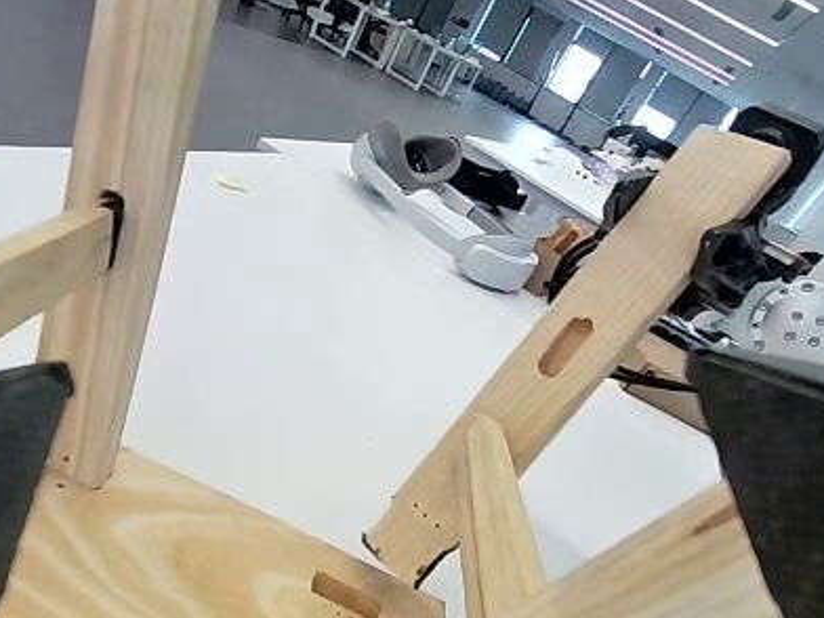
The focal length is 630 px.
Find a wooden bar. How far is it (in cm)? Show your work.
Location: (719, 173)
Edges: (388, 563), (750, 139)
Size in pixels = sqrt((750 - 388)^2 + (563 - 139)^2) = 558 px
Actual size ≈ 24.2 cm
Distance = focal length * actual size / size in pixels = 630 * 24.2 / 558 = 27.3 cm
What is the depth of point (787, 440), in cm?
7.5
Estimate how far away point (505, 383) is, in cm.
29.2
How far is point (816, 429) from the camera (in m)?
0.07
